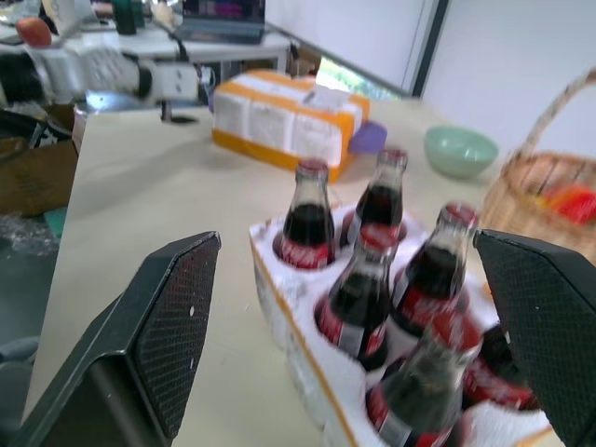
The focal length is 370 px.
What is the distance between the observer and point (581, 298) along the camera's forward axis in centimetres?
6.6

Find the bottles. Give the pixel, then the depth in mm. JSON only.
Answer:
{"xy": [358, 298], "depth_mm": 254}

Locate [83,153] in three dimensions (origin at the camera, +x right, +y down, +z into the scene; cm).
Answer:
(-35.9, -11.7, 61.2)

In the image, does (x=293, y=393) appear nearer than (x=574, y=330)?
No

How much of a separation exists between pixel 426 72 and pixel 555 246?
3.696ft

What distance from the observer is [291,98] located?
616mm

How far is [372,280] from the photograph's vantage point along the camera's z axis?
0.809 ft

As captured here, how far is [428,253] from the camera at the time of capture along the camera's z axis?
28.5 cm

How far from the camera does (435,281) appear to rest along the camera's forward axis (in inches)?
11.19

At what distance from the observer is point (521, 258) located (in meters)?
0.082

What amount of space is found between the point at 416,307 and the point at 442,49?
0.927 m

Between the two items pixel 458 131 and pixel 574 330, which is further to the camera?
pixel 458 131

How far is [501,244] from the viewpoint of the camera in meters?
0.091

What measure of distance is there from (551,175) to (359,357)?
43.7 centimetres

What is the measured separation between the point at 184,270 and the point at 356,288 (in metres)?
0.192

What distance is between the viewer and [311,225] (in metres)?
0.316

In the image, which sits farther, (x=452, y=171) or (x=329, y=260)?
(x=452, y=171)

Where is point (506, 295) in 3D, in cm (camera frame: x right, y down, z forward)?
(5.1, 1.8, 8.8)
